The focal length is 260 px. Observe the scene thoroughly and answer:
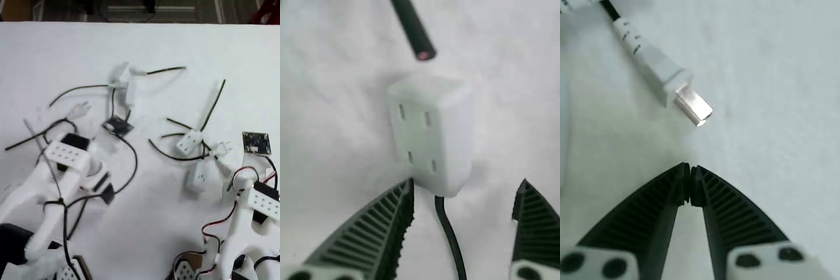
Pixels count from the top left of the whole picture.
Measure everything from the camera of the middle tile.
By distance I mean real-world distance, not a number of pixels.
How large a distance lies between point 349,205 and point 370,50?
0.282 feet

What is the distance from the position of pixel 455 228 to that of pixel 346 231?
82mm

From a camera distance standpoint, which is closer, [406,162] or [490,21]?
[490,21]

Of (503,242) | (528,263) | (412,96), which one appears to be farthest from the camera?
(503,242)

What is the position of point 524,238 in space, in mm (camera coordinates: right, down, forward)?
(35, 33, 86)

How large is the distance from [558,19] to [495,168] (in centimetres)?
7.3

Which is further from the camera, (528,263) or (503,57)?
(503,57)

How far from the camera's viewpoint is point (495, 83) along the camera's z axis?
0.117 m

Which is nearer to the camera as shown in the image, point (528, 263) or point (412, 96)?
point (528, 263)

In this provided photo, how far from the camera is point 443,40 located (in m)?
0.110

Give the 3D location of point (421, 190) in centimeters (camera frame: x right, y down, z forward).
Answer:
(0.1, 2.8, 14.5)

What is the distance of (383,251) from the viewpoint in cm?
8.4

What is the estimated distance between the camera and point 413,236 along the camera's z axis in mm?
159

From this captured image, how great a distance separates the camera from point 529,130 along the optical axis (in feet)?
0.413

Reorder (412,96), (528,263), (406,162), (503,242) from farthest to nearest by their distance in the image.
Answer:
(503,242)
(406,162)
(412,96)
(528,263)

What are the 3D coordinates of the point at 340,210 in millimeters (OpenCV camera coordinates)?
(-45, 40, 153)

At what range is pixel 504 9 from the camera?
10.4cm

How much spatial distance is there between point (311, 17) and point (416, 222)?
115 mm

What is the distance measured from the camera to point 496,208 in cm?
14.7

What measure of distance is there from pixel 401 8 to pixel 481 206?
0.113 m

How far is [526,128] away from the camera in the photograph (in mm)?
125

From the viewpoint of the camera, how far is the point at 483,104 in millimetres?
121

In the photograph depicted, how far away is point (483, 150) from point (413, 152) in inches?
1.44
